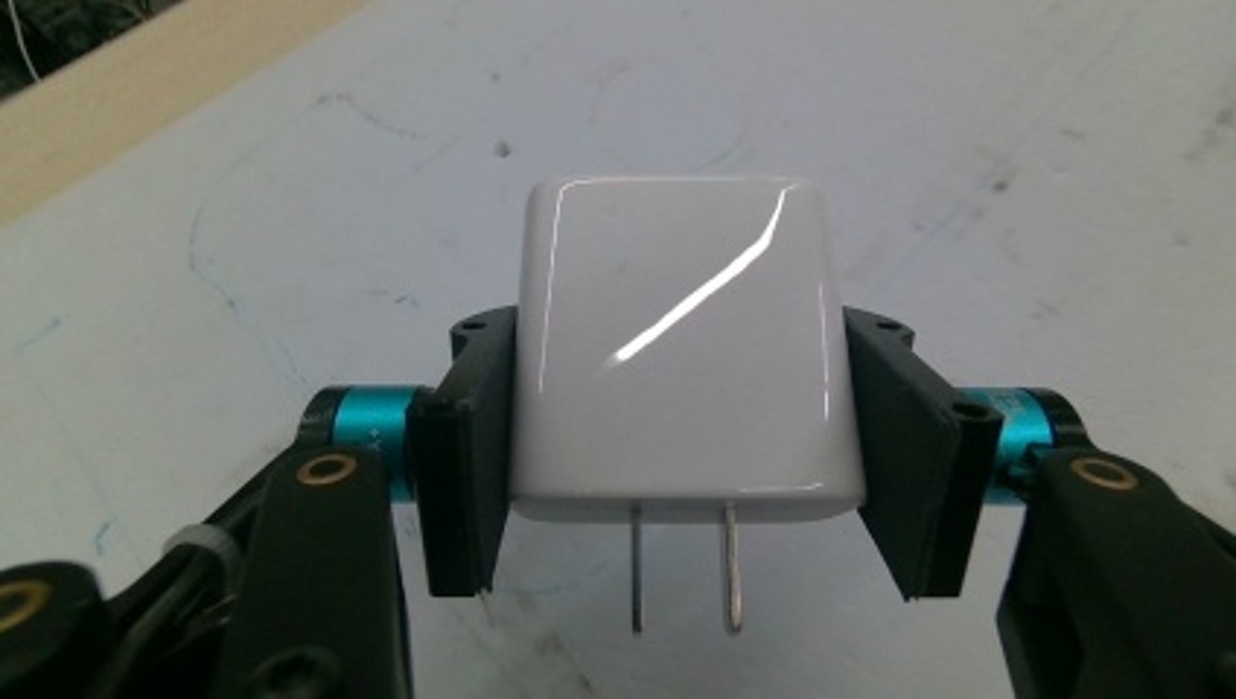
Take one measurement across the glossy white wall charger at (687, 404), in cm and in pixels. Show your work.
True span ≈ 4.8 cm
Opposite edges: (517, 404), (852, 404)
Span in the image = 852 − 517 = 335 px
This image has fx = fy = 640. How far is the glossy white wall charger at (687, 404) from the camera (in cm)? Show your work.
Distance from the camera = focal length × true span ÷ span in the image = 640 × 4.8 ÷ 335 = 9.2 cm
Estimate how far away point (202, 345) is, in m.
0.195
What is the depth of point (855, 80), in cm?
22.9
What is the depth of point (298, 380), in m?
0.187
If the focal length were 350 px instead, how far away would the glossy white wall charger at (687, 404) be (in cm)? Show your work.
Distance from the camera = focal length × true span ÷ span in the image = 350 × 4.8 ÷ 335 = 5.0 cm
